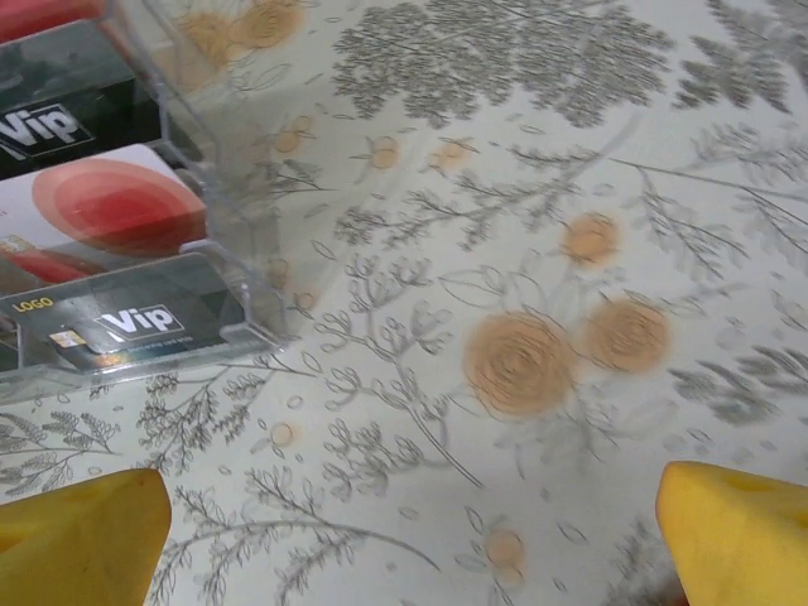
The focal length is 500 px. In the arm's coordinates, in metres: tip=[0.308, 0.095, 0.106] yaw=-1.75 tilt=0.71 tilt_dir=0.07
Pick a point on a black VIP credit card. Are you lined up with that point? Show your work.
Black VIP credit card: at (164, 308)
Where the gripper would land if lowered vertically: (464, 459)
Offset right in the picture ≈ -0.106 m
Offset up in the picture ≈ 0.056 m
Picture right, in the arm's axes = (cos(yaw), sin(yaw)) = (cos(-1.75), sin(-1.75)) = (-0.178, -0.984)
Picture up, in the arm's axes = (-sin(yaw), cos(yaw)) = (0.984, -0.178)
Move = offset right × picture right + offset up × picture up = -0.106 × (-0.178, -0.984) + 0.056 × (0.984, -0.178) = (0.074, 0.094) m
New position = tip + move = (0.308, 0.095) + (0.074, 0.094) = (0.382, 0.189) m
Length of the move = √(0.074² + 0.094²) = 0.120 m
Lined up (within 0.02 m)? 0.120 ≥ 0.02, so no
